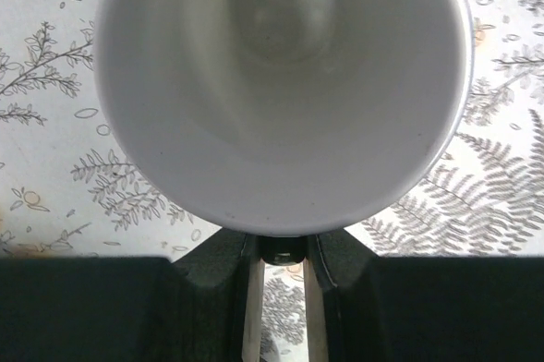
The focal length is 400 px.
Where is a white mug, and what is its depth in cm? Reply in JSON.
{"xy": [284, 47], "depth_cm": 12.5}
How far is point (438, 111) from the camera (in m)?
0.080
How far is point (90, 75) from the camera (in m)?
0.189
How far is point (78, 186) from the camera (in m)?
0.205
